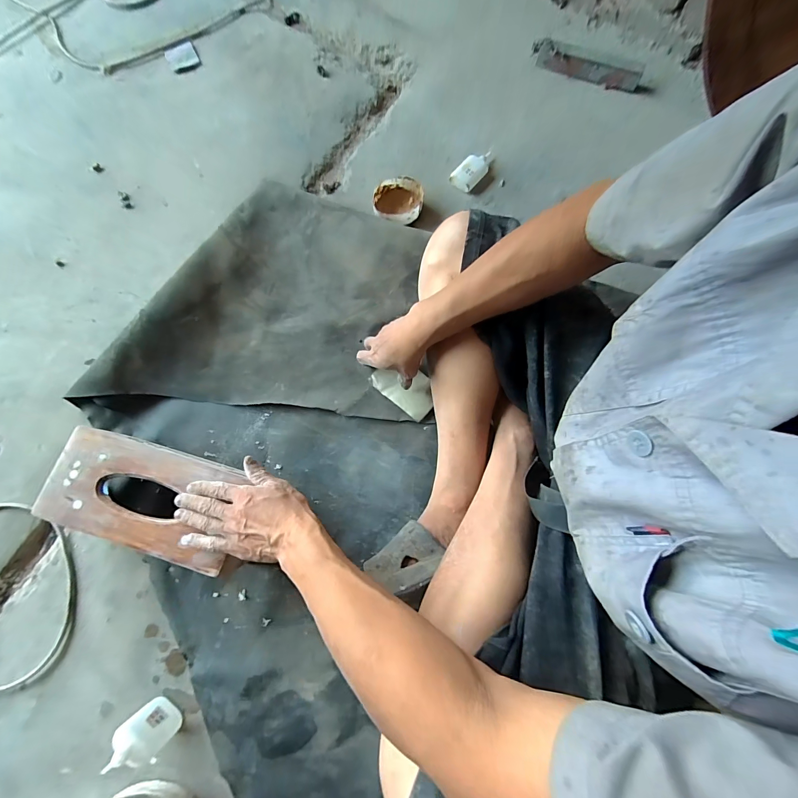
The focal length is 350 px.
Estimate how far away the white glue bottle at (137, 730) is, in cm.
41.9
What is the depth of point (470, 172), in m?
0.696
